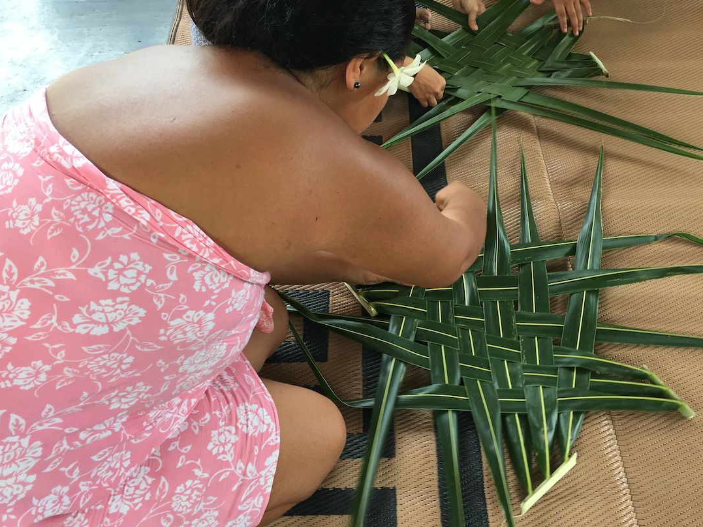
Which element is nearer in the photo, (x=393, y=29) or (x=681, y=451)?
(x=393, y=29)

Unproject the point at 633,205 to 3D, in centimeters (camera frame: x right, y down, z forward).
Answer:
(58, -12, 130)

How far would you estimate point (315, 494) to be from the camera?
1.03 meters

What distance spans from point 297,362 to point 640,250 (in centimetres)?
71

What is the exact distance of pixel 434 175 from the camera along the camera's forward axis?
4.63 feet

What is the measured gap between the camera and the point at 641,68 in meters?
1.54

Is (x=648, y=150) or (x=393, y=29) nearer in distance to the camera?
(x=393, y=29)

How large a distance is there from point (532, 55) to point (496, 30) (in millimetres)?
112

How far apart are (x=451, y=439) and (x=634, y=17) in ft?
4.17

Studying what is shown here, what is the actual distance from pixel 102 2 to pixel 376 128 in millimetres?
1226

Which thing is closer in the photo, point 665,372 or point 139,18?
point 665,372

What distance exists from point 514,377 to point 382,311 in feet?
0.89

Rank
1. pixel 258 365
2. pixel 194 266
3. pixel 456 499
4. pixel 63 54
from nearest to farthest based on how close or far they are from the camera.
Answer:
1. pixel 194 266
2. pixel 456 499
3. pixel 258 365
4. pixel 63 54

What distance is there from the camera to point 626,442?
1017 millimetres

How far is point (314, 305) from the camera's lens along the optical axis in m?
1.25

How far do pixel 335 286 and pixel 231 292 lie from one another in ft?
1.71

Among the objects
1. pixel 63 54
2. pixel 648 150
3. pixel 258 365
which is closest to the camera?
pixel 258 365

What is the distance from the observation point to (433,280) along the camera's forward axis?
0.95 metres

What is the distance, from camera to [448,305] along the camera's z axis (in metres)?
1.16

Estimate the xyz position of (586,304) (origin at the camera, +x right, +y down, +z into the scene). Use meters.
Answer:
(0.42, 0.07, 1.13)

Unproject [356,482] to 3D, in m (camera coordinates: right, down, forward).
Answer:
(0.01, 0.36, 1.03)

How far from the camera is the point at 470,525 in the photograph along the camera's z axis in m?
0.96

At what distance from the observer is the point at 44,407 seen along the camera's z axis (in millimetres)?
715
